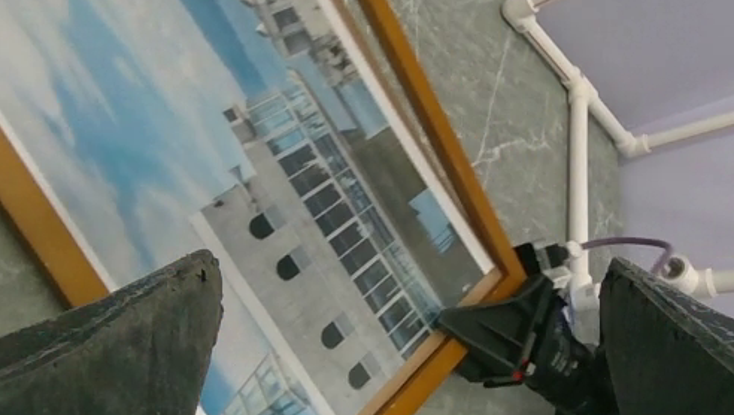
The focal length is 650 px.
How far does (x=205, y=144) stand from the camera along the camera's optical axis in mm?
471

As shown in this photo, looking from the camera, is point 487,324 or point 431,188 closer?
point 487,324

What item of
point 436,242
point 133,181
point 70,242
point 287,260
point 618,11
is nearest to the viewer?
point 70,242

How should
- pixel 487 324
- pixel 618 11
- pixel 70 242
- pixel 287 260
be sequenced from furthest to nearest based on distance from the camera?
pixel 618 11 → pixel 487 324 → pixel 287 260 → pixel 70 242

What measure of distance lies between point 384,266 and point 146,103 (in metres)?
0.224

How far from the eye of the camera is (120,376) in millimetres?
105

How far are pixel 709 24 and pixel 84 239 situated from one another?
874 mm

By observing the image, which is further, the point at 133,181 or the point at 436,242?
the point at 436,242

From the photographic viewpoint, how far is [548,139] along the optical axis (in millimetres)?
888

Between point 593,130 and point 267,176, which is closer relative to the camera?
point 267,176

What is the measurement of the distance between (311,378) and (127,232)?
0.164 meters

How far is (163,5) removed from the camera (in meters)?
0.474

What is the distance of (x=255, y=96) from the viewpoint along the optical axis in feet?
1.686

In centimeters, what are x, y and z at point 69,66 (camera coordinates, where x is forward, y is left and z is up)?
(41.0, 18.0, 8.6)

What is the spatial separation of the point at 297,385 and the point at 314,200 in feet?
0.472

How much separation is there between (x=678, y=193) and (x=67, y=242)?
940mm

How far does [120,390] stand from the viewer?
106 millimetres

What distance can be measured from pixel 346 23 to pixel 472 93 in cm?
21.9

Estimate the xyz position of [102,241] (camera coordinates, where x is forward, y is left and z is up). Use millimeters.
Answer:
(397, 154, -20)

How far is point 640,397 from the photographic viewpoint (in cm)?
11.5

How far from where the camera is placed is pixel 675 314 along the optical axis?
0.100m

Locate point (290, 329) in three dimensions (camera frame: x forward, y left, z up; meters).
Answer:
(0.470, 0.053, -0.087)

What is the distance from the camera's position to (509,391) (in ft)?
2.206
